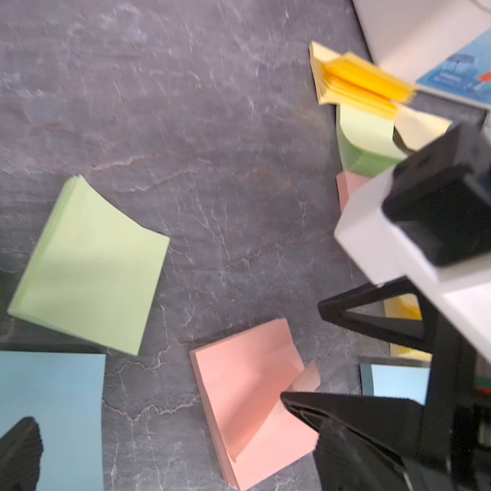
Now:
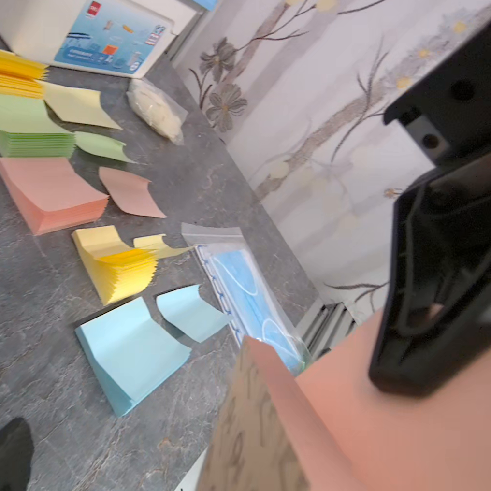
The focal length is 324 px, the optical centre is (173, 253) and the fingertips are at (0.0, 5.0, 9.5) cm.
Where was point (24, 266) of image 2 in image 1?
[334, 279]
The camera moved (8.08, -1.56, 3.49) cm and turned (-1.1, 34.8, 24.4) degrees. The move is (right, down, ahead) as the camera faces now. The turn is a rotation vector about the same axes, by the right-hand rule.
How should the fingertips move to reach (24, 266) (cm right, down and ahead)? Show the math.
Same point in image 1: (334, 279)
Lens distortion: small
Without the rotation = (334, 279) rotated by (1.1, -34.8, -24.4) degrees = (126, 248)
Parallax in x = 126 - 24 = 102 px
Pixels from centre = 126 - 173 = -47 px
Depth = (focal length · move right - pixels from centre · move ahead) / parallax = (324 · 8.08 - (-47) · 3.49) / 102 = (2617.92 - (-164.03)) / 102 = 2781.95 / 102 = 27.3 cm
Right of the camera = (x - centre x) · depth / focal length = (24 - 173) · 27.3 / 324 = -12.6 cm
Down from the camera = (y - centre y) · depth / focal length = (266 - 253) · 27.3 / 324 = 1.1 cm
From the fingertips = (right, down, depth) - fingertips = (-12.6, 1.1, 27.3) - (0.0, 5.0, 9.5) = (-12.6, -3.9, 17.8) cm
Would the fingertips close on that exact spot? no
